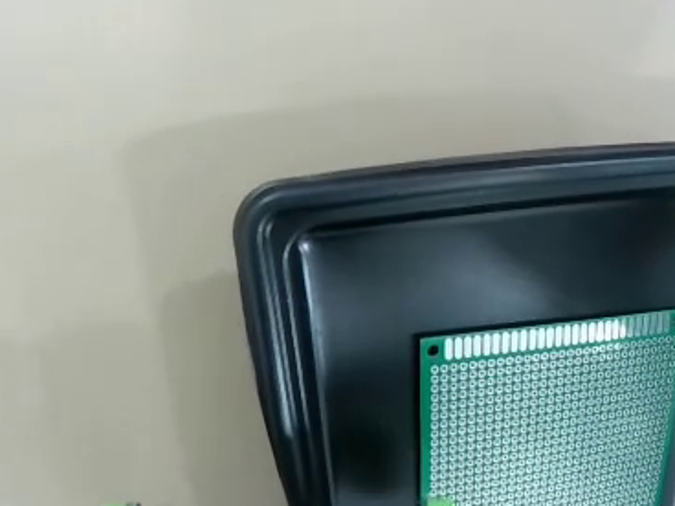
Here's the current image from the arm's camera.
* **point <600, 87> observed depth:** 6 in
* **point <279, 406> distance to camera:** 5 in
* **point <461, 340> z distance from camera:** 6 in
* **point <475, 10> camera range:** 6 in
